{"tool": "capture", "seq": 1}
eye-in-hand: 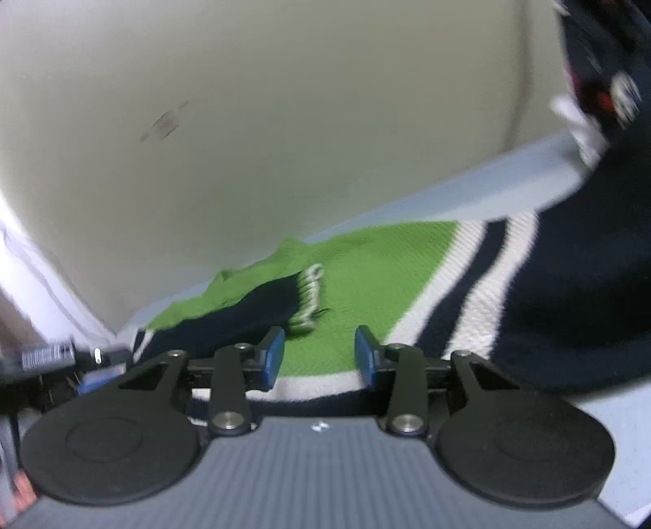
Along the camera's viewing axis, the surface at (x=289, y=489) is 4.2 centimetres out.
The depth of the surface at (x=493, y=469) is 4.2 centimetres.
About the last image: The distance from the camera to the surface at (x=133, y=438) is 4.6 centimetres.
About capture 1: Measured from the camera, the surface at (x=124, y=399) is 5.7 centimetres away.
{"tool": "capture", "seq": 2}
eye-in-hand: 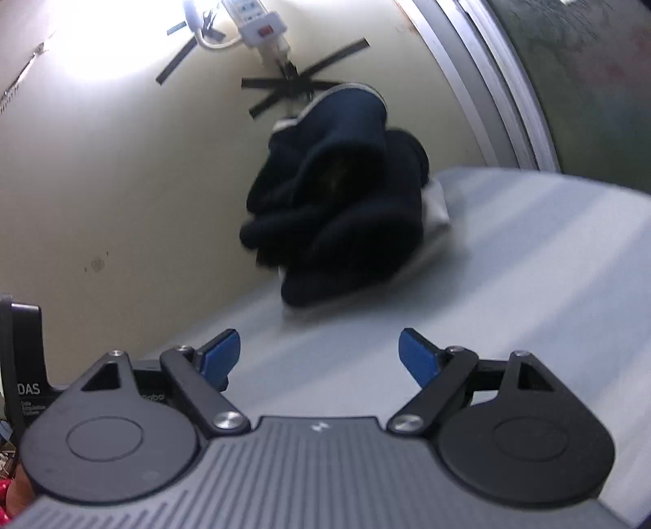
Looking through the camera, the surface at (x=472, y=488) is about 4.2 centimetres away.
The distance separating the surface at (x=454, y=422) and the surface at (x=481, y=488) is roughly 1.9 centimetres.
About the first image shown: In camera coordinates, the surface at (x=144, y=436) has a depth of 4.8 centimetres.
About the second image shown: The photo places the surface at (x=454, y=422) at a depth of 5.9 centimetres.
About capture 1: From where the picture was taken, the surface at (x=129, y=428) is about 4.9 centimetres away.
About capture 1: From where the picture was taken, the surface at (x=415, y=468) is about 4.6 centimetres away.
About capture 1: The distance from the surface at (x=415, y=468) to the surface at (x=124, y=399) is 6.6 centimetres.
